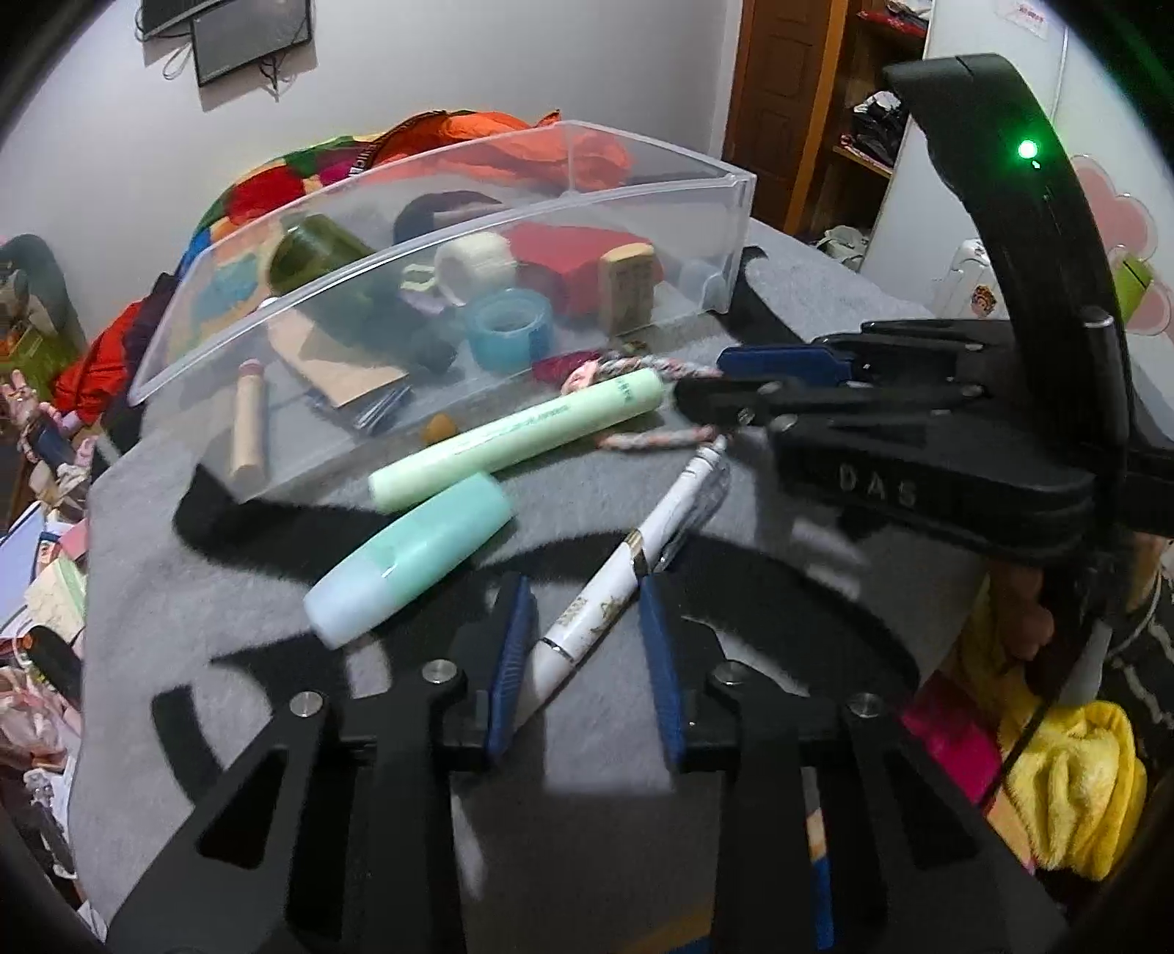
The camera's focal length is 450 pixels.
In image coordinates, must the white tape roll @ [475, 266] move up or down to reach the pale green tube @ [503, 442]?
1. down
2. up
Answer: 1. down
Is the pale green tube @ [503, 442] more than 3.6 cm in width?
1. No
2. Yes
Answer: 1. No
